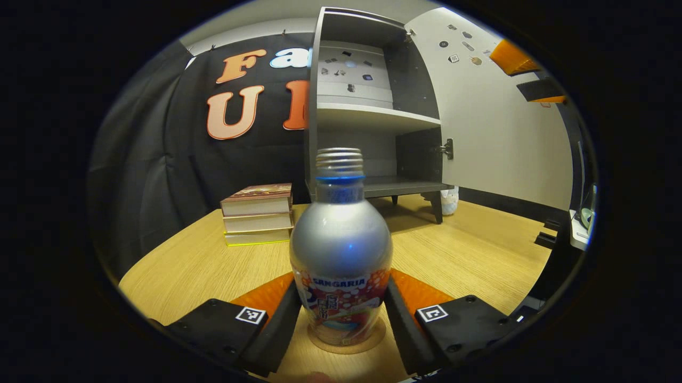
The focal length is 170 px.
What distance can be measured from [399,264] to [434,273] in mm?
72

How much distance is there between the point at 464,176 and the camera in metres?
0.322

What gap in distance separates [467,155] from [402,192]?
0.643ft

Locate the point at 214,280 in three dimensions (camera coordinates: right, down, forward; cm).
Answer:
(-22.9, 17.8, 21.4)

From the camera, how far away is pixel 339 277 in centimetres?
7.8

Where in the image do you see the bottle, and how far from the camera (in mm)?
(341, 250), 80 mm

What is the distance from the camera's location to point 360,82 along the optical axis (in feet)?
1.808

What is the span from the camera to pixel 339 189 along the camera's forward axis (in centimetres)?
9.0

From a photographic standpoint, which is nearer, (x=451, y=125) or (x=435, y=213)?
(x=451, y=125)

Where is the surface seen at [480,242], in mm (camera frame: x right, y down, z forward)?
(348, 132, 293)

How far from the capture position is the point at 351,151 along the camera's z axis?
8.9cm

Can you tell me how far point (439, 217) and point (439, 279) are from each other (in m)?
0.262

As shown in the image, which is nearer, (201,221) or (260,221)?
(260,221)

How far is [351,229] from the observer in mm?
86

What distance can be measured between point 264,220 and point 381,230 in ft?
1.180

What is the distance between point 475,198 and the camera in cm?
58.2

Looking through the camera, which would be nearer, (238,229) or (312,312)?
(312,312)

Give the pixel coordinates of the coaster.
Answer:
[347,346]

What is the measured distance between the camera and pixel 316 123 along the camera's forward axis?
300mm
